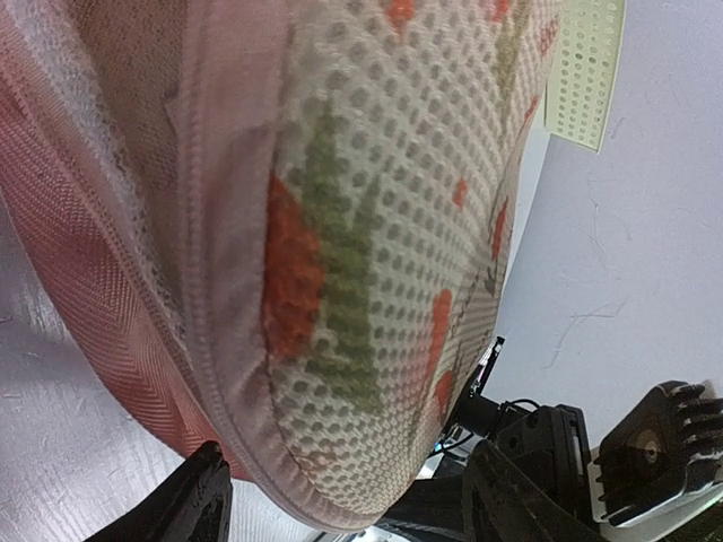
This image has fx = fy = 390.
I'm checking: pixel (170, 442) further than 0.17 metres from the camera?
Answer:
no
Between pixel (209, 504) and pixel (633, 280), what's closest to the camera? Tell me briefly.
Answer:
Looks like pixel (209, 504).
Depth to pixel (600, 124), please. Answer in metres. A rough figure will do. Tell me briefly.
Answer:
0.39 metres or so.
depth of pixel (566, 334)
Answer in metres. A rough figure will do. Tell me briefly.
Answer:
That's 0.63 metres.
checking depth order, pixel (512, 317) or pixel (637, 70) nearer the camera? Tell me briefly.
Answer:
pixel (637, 70)
